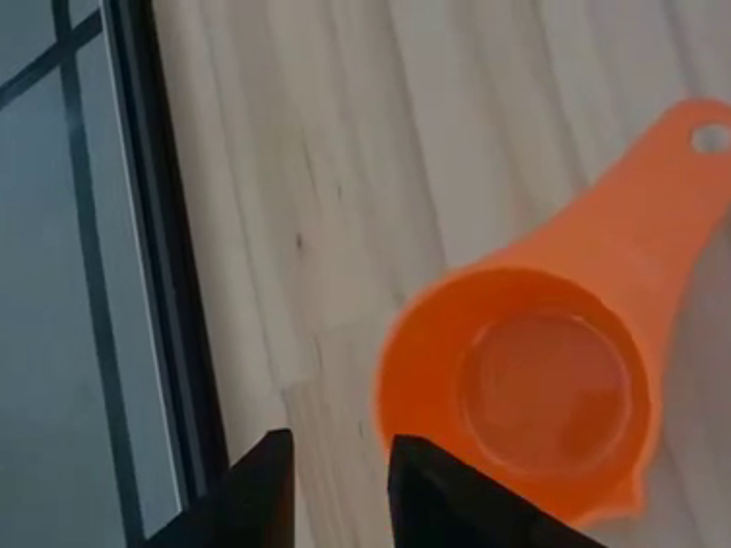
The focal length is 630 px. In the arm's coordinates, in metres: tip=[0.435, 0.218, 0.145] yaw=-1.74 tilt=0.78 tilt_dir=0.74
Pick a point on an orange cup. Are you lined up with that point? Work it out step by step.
Orange cup: at (526, 349)
Going straight down, the gripper lands at: (574, 438)
Offset right in the picture: about -0.015 m
Offset up in the picture: about 0.033 m
Picture right, in the arm's axes = (cos(yaw), sin(yaw)) = (cos(-1.74), sin(-1.74)) = (-0.168, -0.986)
Picture up, in the arm's axes = (-sin(yaw), cos(yaw)) = (0.986, -0.168)
Move = offset right * picture right + offset up * picture up = -0.015 * (-0.168, -0.986) + 0.033 * (0.986, -0.168) = (0.035, 0.009) m
Target = tip + move = (0.435, 0.218) + (0.035, 0.009) = (0.470, 0.227) m
Length of the move = sqrt(0.035^2 + 0.009^2) = 0.036 m
Lined up (within 0.02 m)? 0.036 >= 0.02, so no
